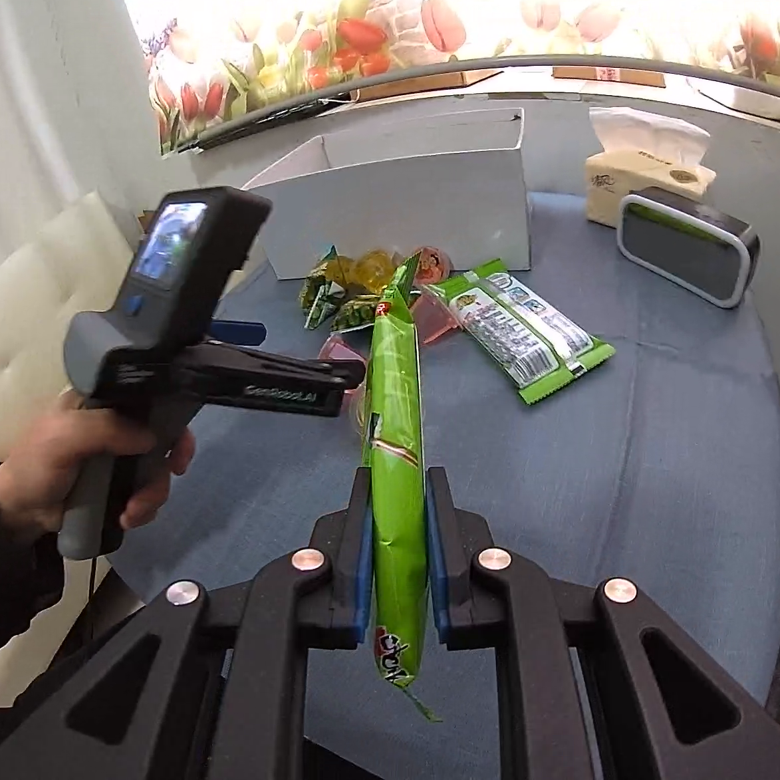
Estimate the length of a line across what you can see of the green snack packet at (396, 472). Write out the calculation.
True size ≈ 1.4 cm
Opposite edges: (371, 473), (423, 471)
Size in the image = √((423 - 371)² + (473 - 471)²) = 52 px
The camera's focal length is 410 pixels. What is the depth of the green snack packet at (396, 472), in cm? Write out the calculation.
Depth = focal length × true size / size in the image = 410 × 1.4 / 52 = 11.0 cm
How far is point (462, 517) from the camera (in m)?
0.10
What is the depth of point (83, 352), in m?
0.15
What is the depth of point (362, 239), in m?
0.39
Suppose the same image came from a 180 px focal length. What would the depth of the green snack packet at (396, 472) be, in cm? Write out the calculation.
Depth = focal length × true size / size in the image = 180 × 1.4 / 52 = 4.8 cm
